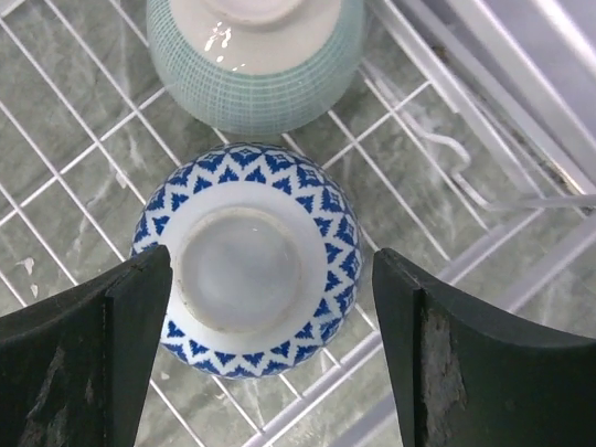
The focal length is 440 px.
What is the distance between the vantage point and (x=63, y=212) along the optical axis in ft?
0.859

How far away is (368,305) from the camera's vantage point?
0.893ft

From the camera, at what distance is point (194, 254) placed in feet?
0.545

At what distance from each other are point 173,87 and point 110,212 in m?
0.098

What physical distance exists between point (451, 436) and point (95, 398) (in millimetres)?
73

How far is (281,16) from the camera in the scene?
0.171 meters

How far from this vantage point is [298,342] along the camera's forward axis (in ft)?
0.604

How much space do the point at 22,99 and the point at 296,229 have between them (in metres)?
0.206

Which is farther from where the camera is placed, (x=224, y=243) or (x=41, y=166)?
(x=41, y=166)

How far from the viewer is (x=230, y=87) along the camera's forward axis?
7.59 inches

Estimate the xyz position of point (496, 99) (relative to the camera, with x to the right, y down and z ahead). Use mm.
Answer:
(131, -82, 286)

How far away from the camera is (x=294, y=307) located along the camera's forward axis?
0.177 meters

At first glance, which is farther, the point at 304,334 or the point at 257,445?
the point at 257,445

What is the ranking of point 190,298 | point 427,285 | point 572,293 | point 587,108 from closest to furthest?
point 427,285 < point 190,298 < point 587,108 < point 572,293

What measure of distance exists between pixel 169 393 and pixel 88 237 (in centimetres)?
10.7

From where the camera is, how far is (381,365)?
0.272m

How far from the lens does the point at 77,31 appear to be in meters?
0.262

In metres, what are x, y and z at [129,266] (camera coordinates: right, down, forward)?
(-0.048, 0.012, 0.123)

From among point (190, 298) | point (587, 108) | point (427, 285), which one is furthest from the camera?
point (587, 108)

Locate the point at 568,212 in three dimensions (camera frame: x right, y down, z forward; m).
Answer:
(0.174, -0.007, 0.280)

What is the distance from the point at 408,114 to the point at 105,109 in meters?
0.190

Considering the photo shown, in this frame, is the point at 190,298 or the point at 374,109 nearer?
the point at 190,298
